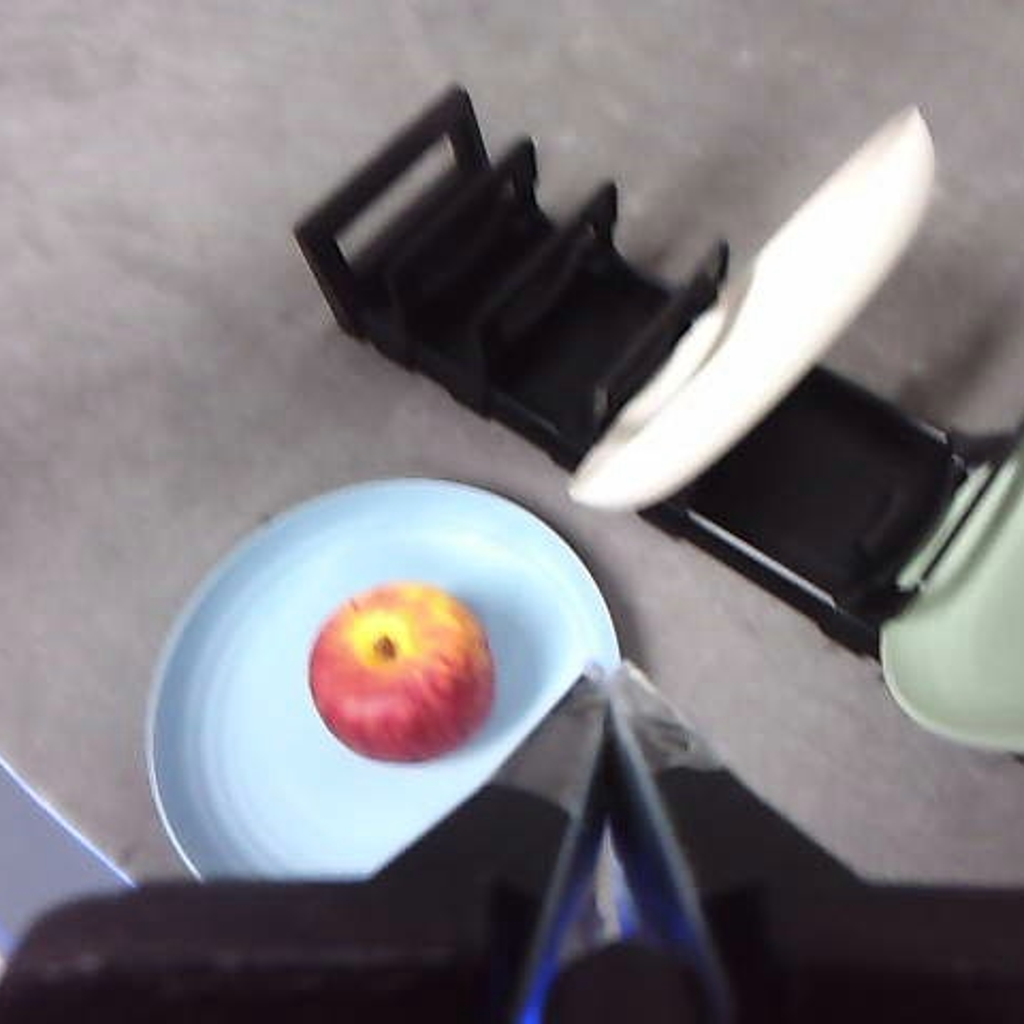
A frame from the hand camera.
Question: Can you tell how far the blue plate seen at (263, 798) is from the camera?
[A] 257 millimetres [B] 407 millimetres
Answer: [B]

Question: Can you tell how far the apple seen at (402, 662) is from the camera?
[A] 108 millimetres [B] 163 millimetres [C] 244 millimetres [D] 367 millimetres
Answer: [D]

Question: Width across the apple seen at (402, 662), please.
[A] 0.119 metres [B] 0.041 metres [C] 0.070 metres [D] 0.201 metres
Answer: [C]

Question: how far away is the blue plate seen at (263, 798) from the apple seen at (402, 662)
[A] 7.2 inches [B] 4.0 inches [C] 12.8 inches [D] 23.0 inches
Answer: [B]

